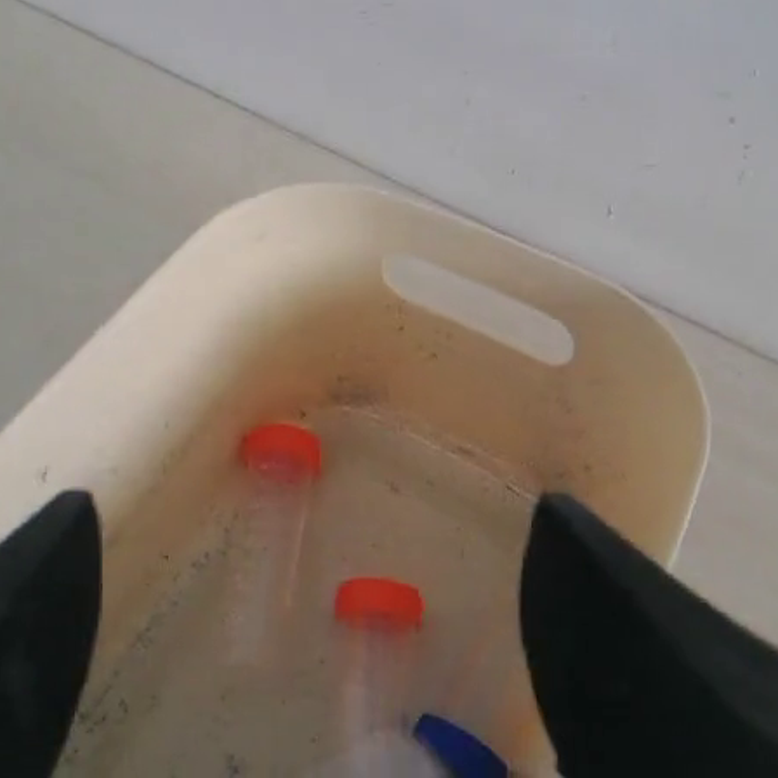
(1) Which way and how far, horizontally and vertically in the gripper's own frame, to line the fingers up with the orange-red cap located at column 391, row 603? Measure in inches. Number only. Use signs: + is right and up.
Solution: [1.2, -5.9]
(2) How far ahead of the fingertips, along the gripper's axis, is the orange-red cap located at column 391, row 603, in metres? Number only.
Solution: 0.178
